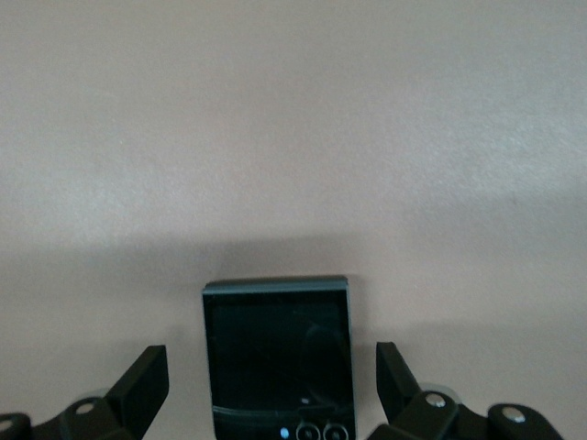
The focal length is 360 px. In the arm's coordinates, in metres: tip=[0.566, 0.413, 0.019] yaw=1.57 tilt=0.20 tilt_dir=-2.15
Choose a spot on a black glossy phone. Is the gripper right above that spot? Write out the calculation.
Black glossy phone: pixel (278, 353)
Going straight down, the gripper lands at: (274, 346)
Gap right in the picture ≈ 0.002 m
Gap up in the picture ≈ -0.003 m
Picture right, in the arm's axes = (cos(yaw), sin(yaw)) = (cos(1.57), sin(1.57)) = (0.001, 1.000)
Picture up, in the arm's axes = (-sin(yaw), cos(yaw)) = (-1.000, 0.001)
Move = gap right × picture right + gap up × picture up = 0.002 × (0.001, 1.000) + (-0.003) × (-1.000, 0.001) = (0.003, 0.002) m
Target = tip + move = (0.566, 0.413) + (0.003, 0.002) = (0.569, 0.415) m
Distance to move = √(0.003² + 0.002²) = 0.004 m
Lined up (within 0.02 m)? 0.004 < 0.02, so yes
